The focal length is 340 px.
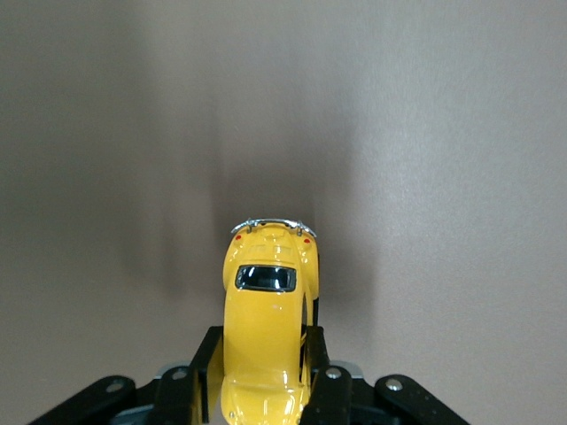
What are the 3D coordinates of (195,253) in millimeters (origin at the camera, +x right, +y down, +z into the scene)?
(-51, 21, 193)

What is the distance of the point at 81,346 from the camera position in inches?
8.38

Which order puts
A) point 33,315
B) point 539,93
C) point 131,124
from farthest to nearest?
point 33,315
point 131,124
point 539,93

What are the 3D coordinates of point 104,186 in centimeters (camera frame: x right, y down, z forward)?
(-10.2, -1.7, 19.2)

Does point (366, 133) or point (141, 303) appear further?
point (141, 303)

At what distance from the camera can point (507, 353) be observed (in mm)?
180

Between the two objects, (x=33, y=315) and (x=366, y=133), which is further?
(x=33, y=315)

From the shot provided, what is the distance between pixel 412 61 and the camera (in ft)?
0.53

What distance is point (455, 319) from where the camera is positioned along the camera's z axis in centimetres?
18.1

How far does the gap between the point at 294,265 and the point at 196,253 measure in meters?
0.07

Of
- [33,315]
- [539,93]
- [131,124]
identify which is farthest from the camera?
[33,315]

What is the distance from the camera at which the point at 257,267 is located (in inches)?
5.68

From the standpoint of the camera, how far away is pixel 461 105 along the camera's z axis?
162 mm

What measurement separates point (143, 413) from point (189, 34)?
16.7cm

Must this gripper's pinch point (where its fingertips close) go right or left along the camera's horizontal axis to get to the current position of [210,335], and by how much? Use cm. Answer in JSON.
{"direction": "left", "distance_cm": 2.3}

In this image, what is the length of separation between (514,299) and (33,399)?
299 mm

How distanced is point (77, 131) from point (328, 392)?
0.18 metres

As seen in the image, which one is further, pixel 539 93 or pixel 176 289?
pixel 176 289

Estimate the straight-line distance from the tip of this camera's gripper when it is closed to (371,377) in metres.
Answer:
0.07

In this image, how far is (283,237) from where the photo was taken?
0.15 metres

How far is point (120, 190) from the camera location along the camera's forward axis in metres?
0.19

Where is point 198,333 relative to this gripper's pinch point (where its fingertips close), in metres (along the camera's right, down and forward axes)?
(-0.041, 0.007, 0.037)

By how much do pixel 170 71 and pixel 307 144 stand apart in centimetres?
8.1

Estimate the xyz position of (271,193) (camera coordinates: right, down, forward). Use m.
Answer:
(-0.008, -0.012, 0.181)

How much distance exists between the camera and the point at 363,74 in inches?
6.51

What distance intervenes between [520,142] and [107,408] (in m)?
0.20

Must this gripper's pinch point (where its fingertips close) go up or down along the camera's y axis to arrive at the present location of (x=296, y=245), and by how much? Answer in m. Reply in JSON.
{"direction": "up", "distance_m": 0.049}
